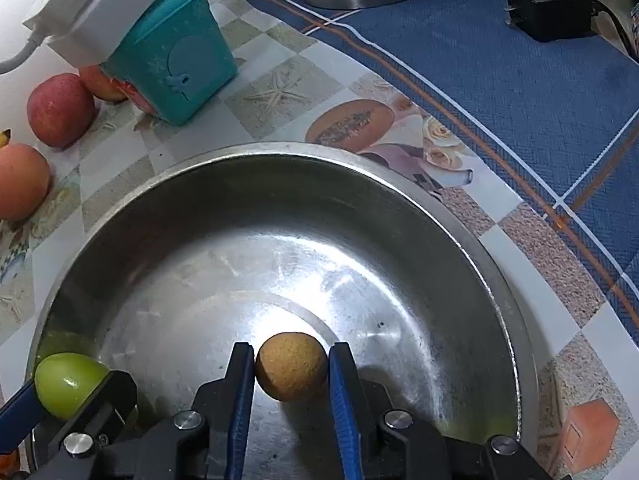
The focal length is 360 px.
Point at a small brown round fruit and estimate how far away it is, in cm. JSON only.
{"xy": [293, 359], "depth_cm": 11.3}
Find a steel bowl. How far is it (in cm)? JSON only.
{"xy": [248, 243], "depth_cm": 17.6}
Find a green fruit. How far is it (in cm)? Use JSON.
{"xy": [64, 377], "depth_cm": 13.5}
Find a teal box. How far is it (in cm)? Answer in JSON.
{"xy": [173, 60], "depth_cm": 19.8}
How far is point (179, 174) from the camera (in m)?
0.168
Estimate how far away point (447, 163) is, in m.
0.160
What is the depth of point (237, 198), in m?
0.171
